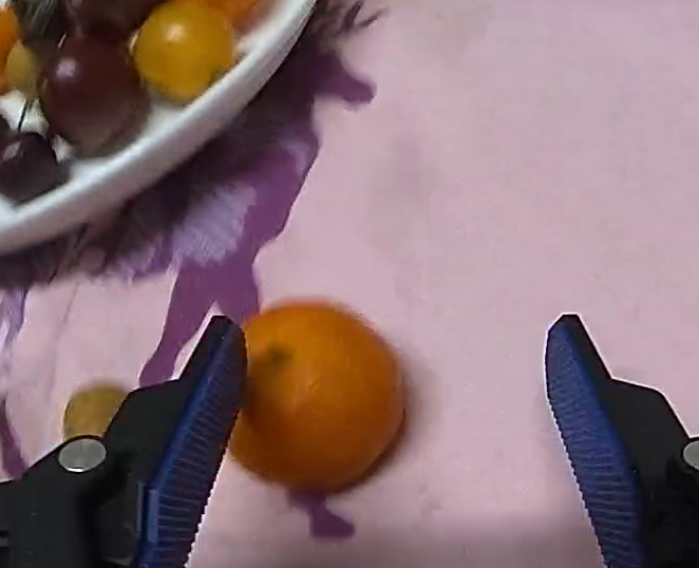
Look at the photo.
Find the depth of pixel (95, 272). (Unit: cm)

20.2cm

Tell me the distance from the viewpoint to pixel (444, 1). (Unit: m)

0.245m

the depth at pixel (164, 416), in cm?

9.2cm

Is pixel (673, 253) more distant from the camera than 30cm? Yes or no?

No

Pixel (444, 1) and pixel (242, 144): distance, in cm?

10.4cm

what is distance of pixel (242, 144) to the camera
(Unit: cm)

22.1cm

